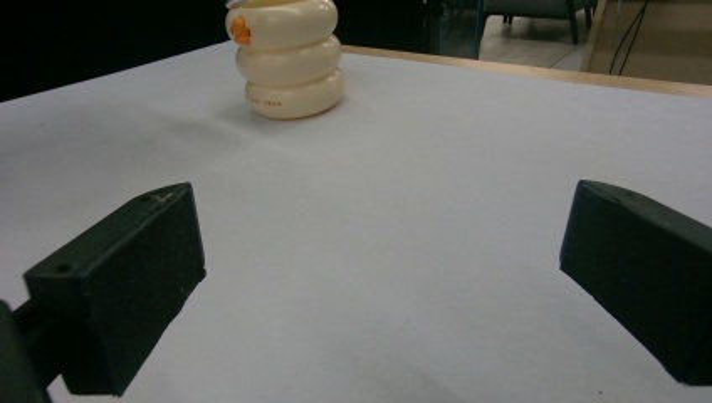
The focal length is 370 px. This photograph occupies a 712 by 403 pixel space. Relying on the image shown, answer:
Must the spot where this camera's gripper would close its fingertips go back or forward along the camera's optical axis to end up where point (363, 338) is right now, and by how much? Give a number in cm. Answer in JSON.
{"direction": "forward", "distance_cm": 4.4}

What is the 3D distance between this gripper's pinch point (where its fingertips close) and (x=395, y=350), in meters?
0.068

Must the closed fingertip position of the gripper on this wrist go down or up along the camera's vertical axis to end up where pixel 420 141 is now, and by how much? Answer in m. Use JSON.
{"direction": "up", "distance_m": 0.055}

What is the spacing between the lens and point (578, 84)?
36.2cm

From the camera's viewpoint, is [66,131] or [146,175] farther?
[66,131]

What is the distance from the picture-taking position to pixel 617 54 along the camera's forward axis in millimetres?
1266

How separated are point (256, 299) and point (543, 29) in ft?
13.231

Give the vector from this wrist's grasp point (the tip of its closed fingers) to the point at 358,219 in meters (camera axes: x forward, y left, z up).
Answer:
(0.110, 0.007, -0.004)

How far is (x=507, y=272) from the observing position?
0.178 metres

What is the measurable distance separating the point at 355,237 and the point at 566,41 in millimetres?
3576

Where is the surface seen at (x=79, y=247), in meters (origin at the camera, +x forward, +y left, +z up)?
(0.061, 0.046, -0.008)

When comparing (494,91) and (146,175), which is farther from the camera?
(494,91)

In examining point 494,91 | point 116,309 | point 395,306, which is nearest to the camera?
point 116,309

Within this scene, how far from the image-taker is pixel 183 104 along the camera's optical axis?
16.69 inches

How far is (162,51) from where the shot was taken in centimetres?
83.3

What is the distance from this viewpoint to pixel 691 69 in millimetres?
1161

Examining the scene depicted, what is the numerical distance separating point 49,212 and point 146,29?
0.706 metres

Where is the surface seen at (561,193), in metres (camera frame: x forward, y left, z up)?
(0.223, -0.127, 0.004)

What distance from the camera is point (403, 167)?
0.267 m

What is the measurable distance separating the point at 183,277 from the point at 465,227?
0.531 feet

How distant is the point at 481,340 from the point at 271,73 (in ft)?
0.909

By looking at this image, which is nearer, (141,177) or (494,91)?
(141,177)

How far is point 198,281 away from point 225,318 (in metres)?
0.094

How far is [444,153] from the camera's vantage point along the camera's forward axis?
0.912 feet

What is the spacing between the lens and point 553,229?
0.653ft

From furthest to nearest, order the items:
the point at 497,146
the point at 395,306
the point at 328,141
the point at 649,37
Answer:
the point at 649,37, the point at 328,141, the point at 497,146, the point at 395,306

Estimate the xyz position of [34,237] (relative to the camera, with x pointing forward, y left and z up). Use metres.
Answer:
(0.240, 0.212, -0.024)
